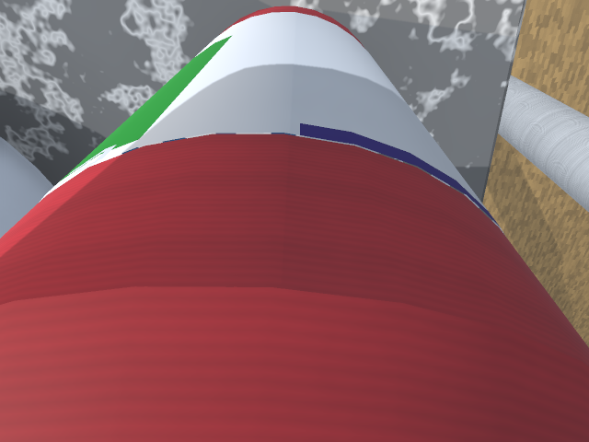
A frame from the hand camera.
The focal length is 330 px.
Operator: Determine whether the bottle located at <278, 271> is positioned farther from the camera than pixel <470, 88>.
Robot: No.
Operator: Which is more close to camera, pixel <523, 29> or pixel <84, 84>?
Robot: Pixel <84, 84>.
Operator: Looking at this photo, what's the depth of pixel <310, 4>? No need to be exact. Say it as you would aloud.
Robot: Ninety-four millimetres.
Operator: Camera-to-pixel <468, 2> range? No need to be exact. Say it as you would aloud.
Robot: Ninety-three millimetres.
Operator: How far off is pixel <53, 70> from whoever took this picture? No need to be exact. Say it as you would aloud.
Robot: One hundred six millimetres.
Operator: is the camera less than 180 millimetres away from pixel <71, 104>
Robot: Yes.
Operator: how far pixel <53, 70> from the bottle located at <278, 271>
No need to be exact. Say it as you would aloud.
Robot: One hundred thirty-one millimetres.
